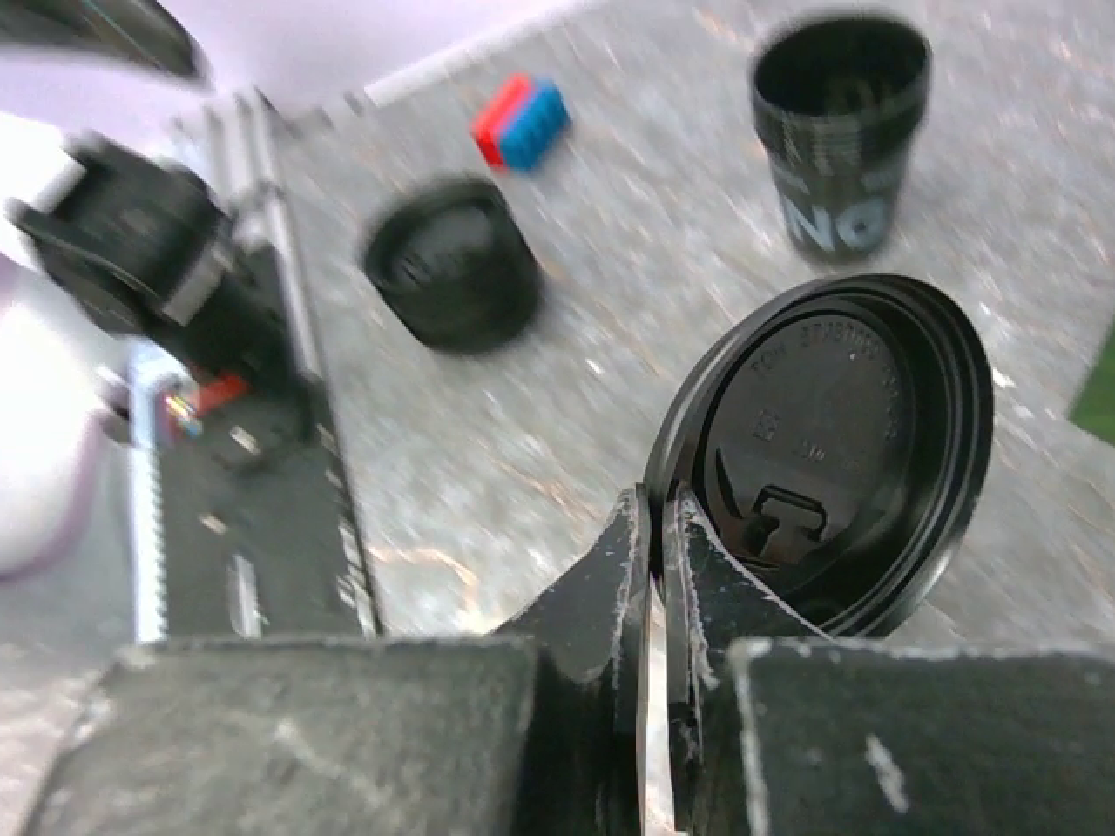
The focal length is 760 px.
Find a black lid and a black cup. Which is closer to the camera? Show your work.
Black lid: pixel (826, 431), depth ≈ 16.9 cm
Black cup: pixel (842, 70), depth ≈ 41.2 cm
Compare the depths: 16.9 < 41.2
Answer: black lid
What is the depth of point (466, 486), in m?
0.43
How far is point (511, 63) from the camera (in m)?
0.63
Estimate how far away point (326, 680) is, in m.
0.03
